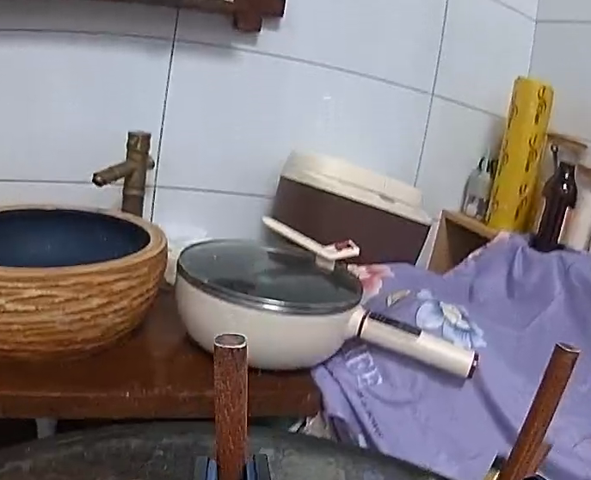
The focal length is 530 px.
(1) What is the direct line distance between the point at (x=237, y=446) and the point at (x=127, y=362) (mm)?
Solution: Roughly 627 mm.
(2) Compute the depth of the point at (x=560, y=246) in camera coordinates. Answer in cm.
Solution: That's 99.1 cm.
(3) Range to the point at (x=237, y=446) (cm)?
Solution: Depth: 11.3 cm.
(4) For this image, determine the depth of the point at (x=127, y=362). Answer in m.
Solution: The camera is 0.688 m from the point at (x=127, y=362).
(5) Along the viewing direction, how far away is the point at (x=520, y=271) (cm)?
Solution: Somewhere near 99.1 cm.
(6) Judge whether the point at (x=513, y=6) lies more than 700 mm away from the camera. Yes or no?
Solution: yes
